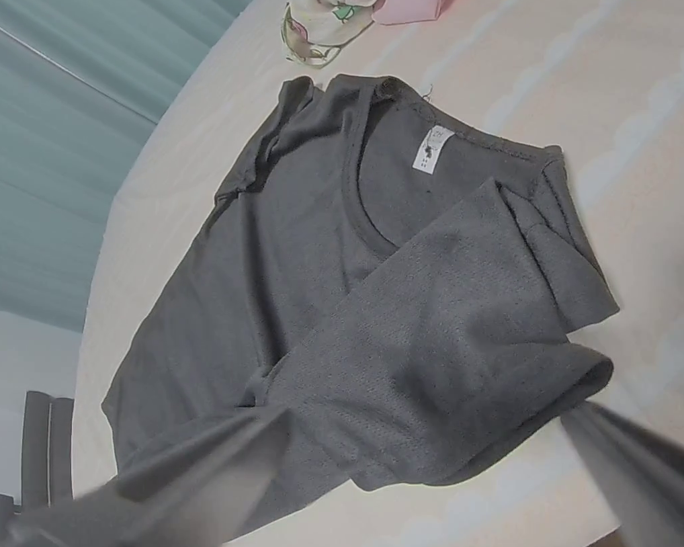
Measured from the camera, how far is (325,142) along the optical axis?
0.934ft

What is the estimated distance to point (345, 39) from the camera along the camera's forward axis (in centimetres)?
33.0

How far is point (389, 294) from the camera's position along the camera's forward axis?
0.167 metres

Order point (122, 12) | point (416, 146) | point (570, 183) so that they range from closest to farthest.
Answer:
point (570, 183)
point (416, 146)
point (122, 12)

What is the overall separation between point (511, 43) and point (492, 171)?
0.104 m

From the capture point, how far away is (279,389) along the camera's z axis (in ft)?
0.628

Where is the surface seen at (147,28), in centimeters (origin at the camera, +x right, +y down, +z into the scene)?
(-87.3, -98.1, 119.6)

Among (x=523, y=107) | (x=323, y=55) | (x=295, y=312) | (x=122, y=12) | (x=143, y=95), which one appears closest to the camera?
(x=523, y=107)

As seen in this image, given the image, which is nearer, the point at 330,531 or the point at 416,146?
the point at 330,531

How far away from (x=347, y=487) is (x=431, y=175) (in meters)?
0.184

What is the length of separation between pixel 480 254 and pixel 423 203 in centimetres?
6.9

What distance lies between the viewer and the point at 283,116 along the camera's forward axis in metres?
0.326

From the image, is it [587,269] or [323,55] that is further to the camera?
[323,55]

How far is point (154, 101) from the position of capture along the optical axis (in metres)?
1.429

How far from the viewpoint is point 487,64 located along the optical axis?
194mm

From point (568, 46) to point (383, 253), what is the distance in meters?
0.170

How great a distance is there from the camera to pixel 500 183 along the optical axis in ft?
0.503

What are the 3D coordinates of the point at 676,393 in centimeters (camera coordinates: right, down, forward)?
(11.8, 4.9, 8.8)

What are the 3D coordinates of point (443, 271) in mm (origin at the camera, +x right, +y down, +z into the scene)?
(44, -1, 149)

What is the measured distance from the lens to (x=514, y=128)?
0.167m

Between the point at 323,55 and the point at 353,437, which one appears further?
the point at 323,55

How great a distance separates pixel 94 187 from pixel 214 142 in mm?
1562

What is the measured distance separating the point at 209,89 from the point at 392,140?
2.327 ft
